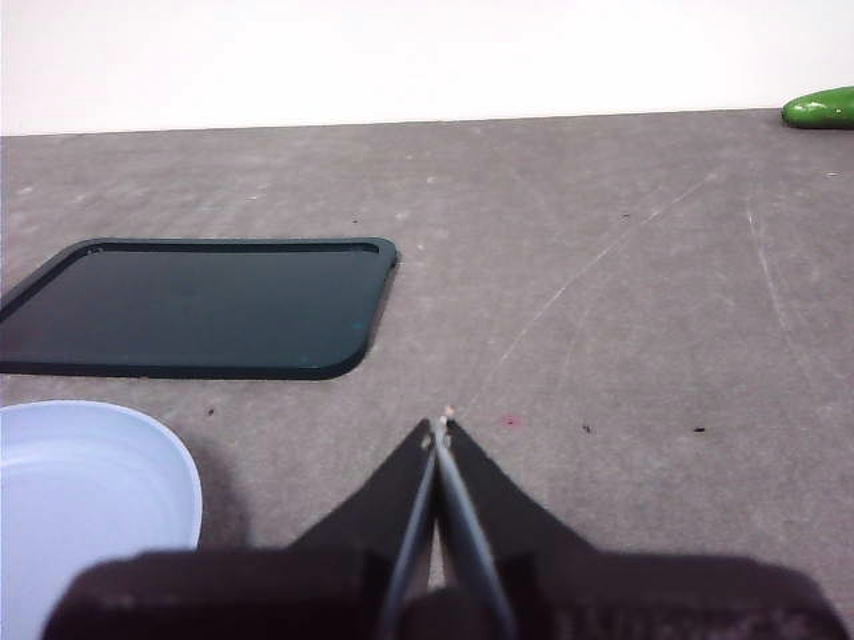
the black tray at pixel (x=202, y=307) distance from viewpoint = 40.5 cm
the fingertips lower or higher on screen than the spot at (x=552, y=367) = Lower
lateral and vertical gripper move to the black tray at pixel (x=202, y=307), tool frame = Left by 15.8 cm / down by 6.8 cm
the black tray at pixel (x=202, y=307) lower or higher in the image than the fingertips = Higher
